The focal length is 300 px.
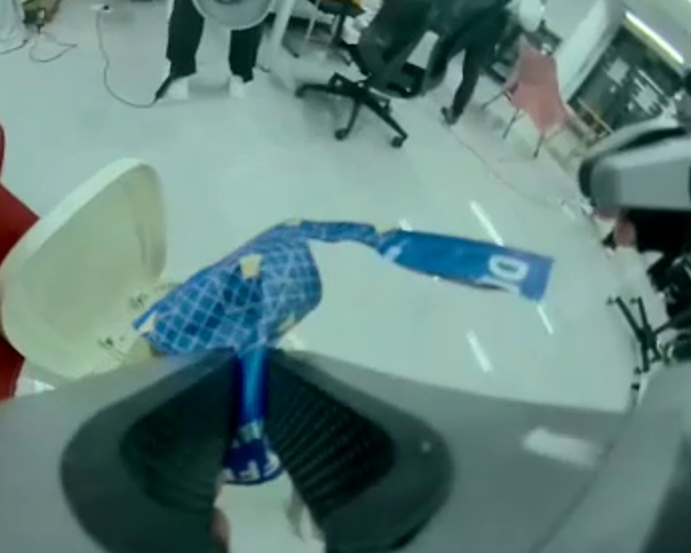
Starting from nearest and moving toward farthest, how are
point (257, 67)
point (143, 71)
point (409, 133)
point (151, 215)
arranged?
point (151, 215) → point (143, 71) → point (257, 67) → point (409, 133)

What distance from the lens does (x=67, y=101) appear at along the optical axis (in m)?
0.743

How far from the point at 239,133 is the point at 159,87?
1.372ft

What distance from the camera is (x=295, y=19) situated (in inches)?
81.11

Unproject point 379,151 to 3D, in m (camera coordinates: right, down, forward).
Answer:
(0.207, -0.655, 1.575)

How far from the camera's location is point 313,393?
0.090 m

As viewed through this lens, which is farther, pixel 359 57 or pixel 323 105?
pixel 323 105

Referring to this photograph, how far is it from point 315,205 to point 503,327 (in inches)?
38.60

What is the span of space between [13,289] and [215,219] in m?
0.850

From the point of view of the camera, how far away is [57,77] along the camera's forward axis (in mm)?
745

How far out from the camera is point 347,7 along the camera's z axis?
45.38 inches

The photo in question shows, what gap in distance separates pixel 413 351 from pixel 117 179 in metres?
1.044

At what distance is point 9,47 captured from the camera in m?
0.611

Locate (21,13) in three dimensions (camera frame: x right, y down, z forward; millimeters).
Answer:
(-1617, -1343, 558)

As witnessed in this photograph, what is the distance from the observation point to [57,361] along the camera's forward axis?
197mm

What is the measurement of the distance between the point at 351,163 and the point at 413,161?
1.552 feet

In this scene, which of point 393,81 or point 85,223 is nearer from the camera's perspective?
point 85,223

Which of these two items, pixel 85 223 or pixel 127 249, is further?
pixel 127 249

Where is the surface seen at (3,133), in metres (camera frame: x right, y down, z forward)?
(-0.253, -0.097, 0.113)

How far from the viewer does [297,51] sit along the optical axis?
1825 mm

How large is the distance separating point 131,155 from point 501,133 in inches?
130.18

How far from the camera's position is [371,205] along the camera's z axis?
1.319 m

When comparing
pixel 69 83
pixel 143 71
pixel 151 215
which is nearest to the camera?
pixel 151 215
